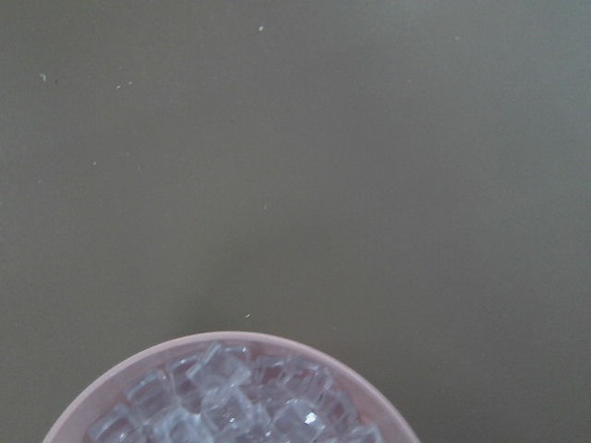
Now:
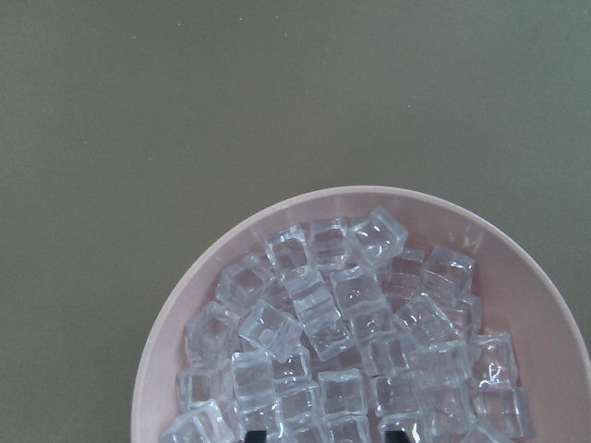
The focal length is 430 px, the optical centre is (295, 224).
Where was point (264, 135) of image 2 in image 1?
[206, 272]
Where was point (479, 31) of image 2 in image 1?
[377, 148]
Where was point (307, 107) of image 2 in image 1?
[239, 241]
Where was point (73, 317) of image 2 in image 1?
out of view
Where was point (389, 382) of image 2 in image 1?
out of view
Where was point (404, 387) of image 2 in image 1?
out of view
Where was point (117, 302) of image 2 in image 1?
out of view
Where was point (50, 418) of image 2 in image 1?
out of view
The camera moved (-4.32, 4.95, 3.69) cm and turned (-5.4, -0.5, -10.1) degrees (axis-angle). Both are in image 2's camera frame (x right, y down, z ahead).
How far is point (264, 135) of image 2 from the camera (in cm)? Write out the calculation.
In image 1: (206, 272)
Lens distortion: small
With the camera's turn undone = (206, 272) rotated by (5.4, 0.5, 10.1) degrees = (207, 216)
Parallax in y = 216 − 135 = 81 px
Pixels from centre = 216 − 224 = -8 px
Depth = (focal length × move down − pixels from centre × move ahead) / parallax = (430 × 4.95 − (-8) × 3.69) / 81 = (2128.5 − (-29.52)) / 81 = 2158.02 / 81 = 26.6 cm
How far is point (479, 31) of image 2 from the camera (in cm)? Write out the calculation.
In image 1: (377, 148)
Lens distortion: small
With the camera's turn undone = (377, 148) rotated by (5.4, 0.5, 10.1) degrees = (398, 122)
Parallax in y = 122 − 31 = 91 px
Pixels from centre = 122 − 224 = -102 px
Depth = (focal length × move down − pixels from centre × move ahead) / parallax = (430 × 4.95 − (-102) × 3.69) / 91 = (2128.5 − (-376.38)) / 91 = 2504.88 / 91 = 27.5 cm
